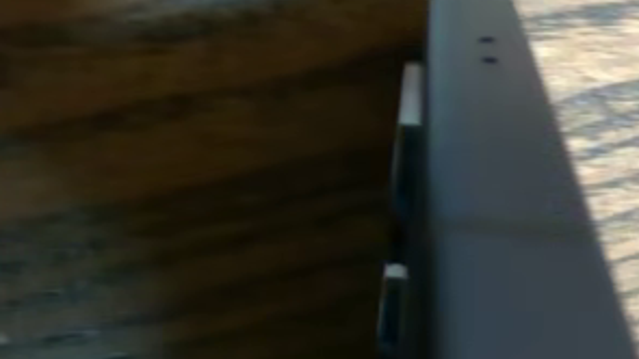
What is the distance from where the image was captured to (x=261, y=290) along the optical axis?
0.082 m

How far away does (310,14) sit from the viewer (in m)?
0.067

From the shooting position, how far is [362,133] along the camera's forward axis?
0.076 m

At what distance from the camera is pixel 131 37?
0.064 meters

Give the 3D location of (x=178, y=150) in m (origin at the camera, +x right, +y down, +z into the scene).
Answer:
(-0.013, -0.003, 0.070)

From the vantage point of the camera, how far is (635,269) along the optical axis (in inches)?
4.05

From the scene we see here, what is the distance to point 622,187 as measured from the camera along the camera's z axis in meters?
0.093

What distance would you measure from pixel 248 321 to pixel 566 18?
0.164 feet

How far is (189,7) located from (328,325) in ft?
0.140

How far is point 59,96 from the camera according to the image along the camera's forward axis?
0.064 m

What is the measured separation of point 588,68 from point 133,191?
0.172 feet

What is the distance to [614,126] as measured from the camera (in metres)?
0.087

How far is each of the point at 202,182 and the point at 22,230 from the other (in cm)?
1.7

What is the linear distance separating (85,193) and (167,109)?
1.1 cm

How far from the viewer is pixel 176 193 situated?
72 millimetres

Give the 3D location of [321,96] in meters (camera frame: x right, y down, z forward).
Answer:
(0.000, -0.008, 0.072)

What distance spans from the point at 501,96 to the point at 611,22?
0.031 meters

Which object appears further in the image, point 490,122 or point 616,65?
point 616,65

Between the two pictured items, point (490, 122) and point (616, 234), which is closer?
point (490, 122)

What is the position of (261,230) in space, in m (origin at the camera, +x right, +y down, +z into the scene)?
(-0.006, 0.006, 0.078)
